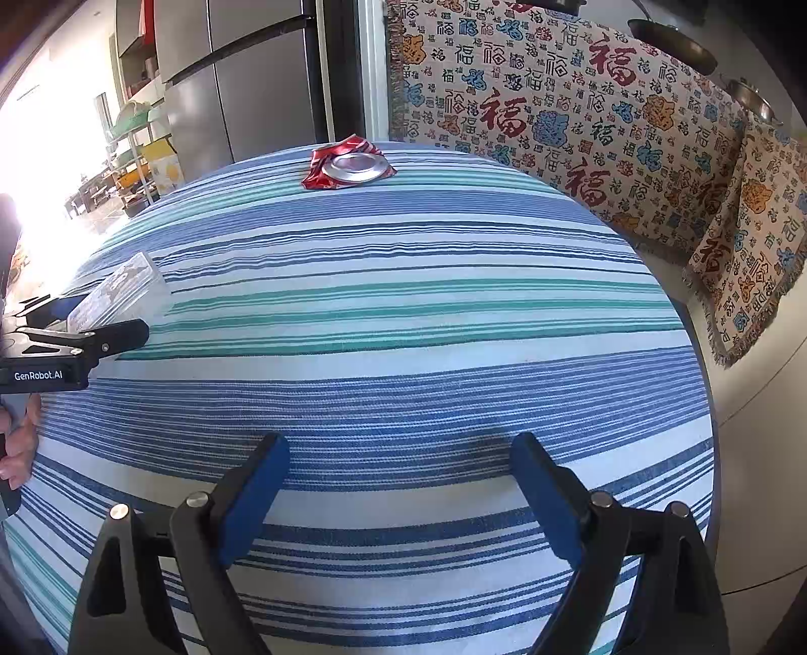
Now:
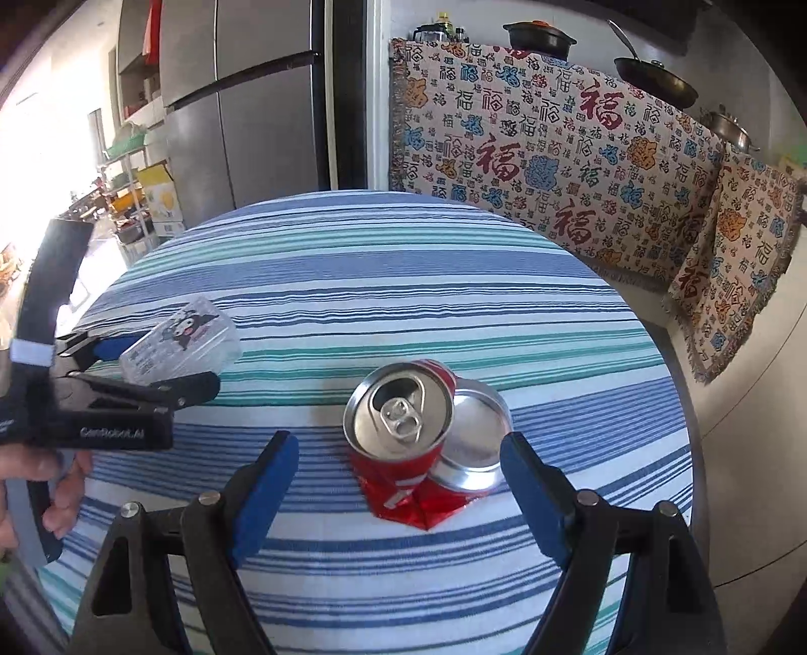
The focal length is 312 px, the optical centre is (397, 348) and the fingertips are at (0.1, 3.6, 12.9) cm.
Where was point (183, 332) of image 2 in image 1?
[117, 286]
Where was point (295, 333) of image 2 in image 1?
[225, 280]
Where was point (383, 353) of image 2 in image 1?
[311, 298]
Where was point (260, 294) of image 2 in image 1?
[206, 245]
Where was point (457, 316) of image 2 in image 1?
[412, 256]
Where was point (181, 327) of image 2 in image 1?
[117, 282]
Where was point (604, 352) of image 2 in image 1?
[607, 307]
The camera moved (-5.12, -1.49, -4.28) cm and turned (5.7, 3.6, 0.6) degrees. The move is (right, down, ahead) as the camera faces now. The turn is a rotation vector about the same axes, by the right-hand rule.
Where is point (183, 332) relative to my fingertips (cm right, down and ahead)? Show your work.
Match in image 1: (117, 286)
Lens distortion: too large to triangulate
Depth by eye ≈ 17.6 cm
Right of the camera ≈ -14.6 cm
Down from the camera ≈ -1.1 cm
Offset = (right, down, depth) - fingertips = (-14.6, -1.1, 17.6) - (0.1, 3.6, 12.9) = (-14.7, -4.7, 4.7) cm
Would closing now pinch that exact spot? no
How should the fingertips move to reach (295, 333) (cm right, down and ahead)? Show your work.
Match in image 1: (225, 280)
Lens distortion: too large to triangulate
Depth by eye ≈ 22.1 cm
Right of the camera ≈ -7.5 cm
Down from the camera ≈ -1.2 cm
Offset = (right, down, depth) - fingertips = (-7.5, -1.2, 22.1) - (0.1, 3.6, 12.9) = (-7.6, -4.8, 9.2) cm
Would closing now pinch that exact spot? no
